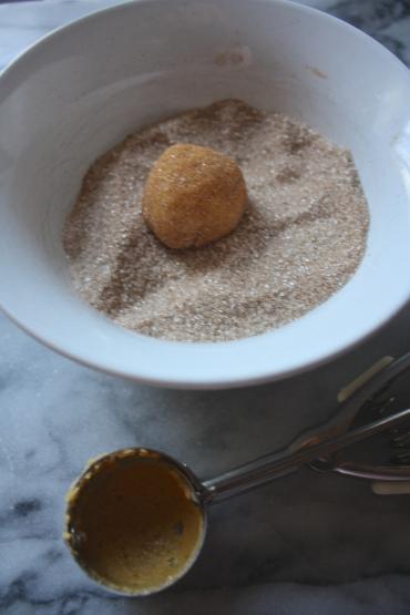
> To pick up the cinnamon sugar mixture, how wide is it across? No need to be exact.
11 centimeters
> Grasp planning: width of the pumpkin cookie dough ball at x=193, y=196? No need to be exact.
4 centimeters
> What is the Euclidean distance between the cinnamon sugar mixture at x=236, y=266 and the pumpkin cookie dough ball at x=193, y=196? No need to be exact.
3 centimeters
